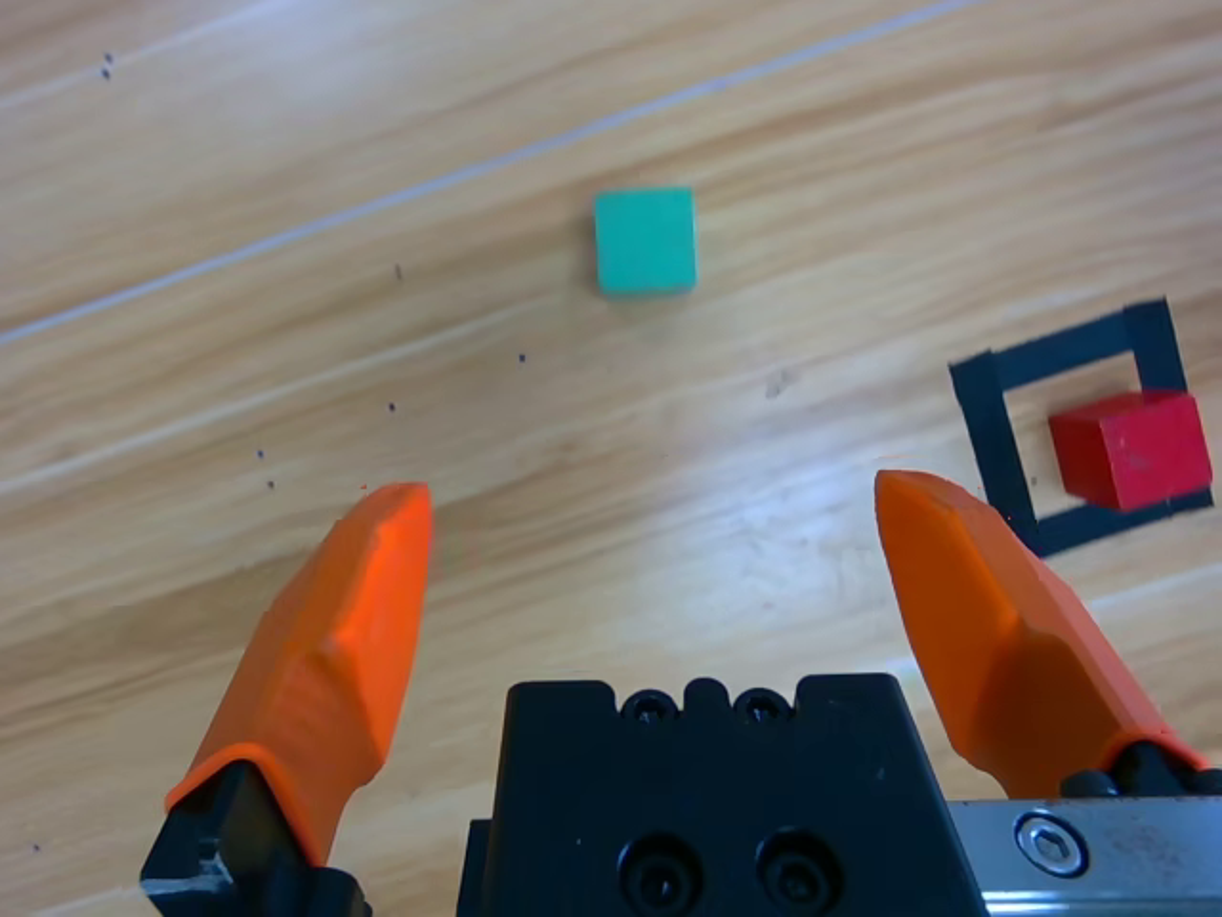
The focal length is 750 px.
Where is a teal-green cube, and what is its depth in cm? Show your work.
Pixel: (644, 241)
Endpoints: (644, 187), (648, 292)
Size in pixels = sqrt((648 - 644)^2 + (292 - 187)^2) = 105 px
Physical size ≈ 4.2 cm
Depth = focal length * physical size / size in pixels = 750 * 4.2 / 105 = 30.0 cm
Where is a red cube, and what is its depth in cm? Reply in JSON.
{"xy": [1131, 449], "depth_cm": 31.0}
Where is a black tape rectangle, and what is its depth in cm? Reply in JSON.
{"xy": [991, 438], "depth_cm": 35.1}
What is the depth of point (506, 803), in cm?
6.9
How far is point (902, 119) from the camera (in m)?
0.34
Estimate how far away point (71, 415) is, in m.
0.36
